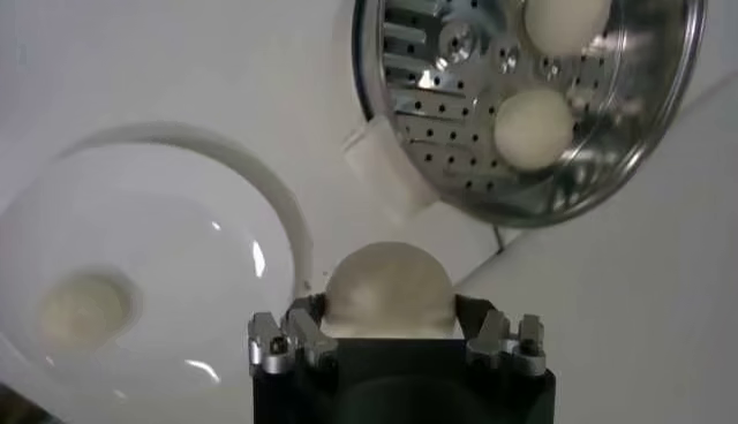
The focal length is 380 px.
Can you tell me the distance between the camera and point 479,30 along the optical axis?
34.2cm

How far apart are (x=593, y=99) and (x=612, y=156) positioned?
7.0 centimetres

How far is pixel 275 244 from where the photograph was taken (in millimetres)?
472

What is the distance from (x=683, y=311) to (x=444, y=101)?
28.08 inches

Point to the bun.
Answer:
[386, 290]

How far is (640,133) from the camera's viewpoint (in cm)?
34.7

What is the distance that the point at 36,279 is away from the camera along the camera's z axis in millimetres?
411

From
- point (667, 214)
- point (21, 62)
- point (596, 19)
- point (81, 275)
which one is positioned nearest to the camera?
point (596, 19)

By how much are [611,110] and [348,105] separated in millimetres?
286

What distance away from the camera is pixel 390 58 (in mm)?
325

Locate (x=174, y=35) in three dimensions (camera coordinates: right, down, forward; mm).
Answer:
(-207, -189, 395)

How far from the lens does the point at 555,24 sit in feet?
1.07

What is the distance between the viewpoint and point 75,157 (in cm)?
37.9

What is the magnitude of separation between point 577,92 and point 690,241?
47.4 centimetres

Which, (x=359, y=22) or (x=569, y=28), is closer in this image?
(x=359, y=22)

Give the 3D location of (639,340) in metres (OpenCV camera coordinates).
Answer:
(0.502, 0.234, 0.715)

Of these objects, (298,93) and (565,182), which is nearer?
(565,182)

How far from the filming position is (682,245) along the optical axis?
0.66 meters
